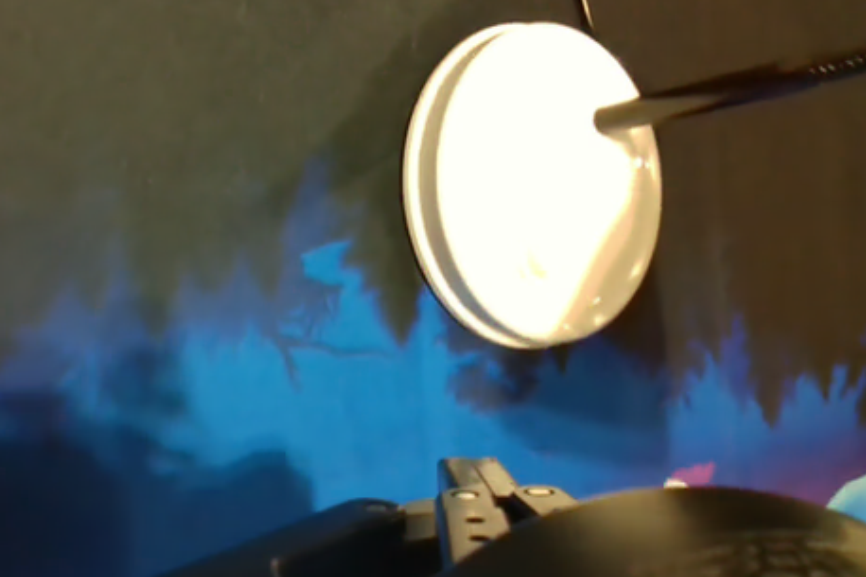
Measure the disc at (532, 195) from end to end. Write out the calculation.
Actual span ≈ 14.1 cm
Opposite edges: (532, 23), (532, 347)
Apparent span = 347 − 23 = 324 px
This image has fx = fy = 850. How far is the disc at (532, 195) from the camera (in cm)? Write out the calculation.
Distance from the camera = focal length × actual span / apparent span = 850 × 14.1 / 324 = 37.0 cm
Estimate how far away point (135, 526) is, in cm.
29.2
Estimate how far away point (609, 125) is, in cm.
37.9
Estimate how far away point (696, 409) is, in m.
0.471
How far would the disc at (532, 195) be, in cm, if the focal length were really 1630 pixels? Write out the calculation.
Distance from the camera = focal length × actual span / apparent span = 1630 × 14.1 / 324 = 70.9 cm
